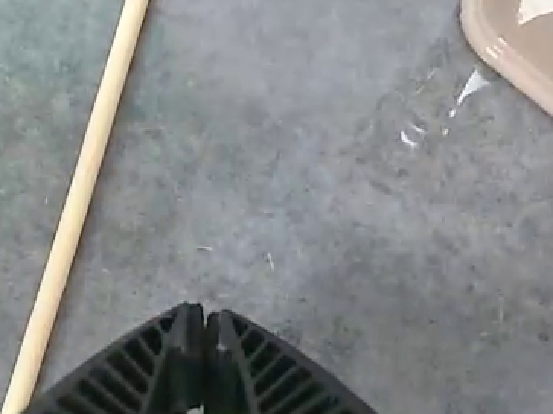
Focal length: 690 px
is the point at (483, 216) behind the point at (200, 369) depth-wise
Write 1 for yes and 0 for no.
1

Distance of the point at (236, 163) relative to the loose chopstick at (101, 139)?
0.04 meters.

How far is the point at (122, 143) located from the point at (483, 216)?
0.10 meters.

